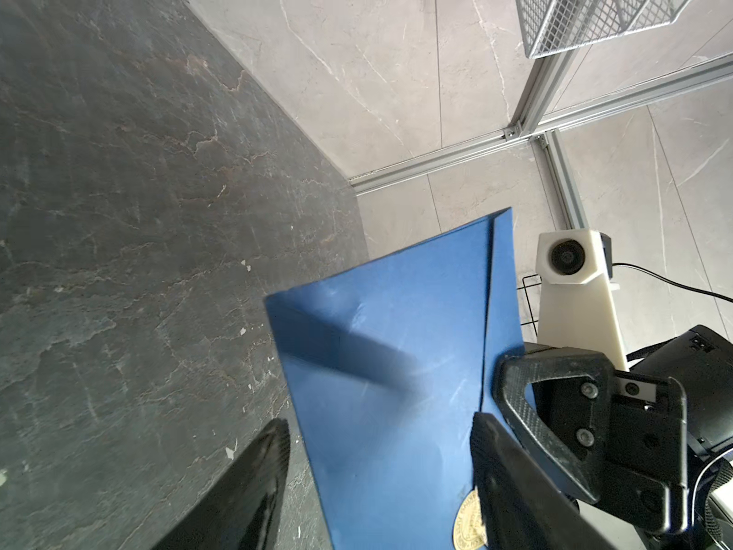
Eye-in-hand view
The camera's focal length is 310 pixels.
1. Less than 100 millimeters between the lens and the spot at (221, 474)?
No
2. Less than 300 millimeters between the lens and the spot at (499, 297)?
Yes
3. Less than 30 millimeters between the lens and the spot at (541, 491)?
No
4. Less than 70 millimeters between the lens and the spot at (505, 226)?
No
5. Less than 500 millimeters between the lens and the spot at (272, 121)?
Yes
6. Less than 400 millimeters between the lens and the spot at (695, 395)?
Yes
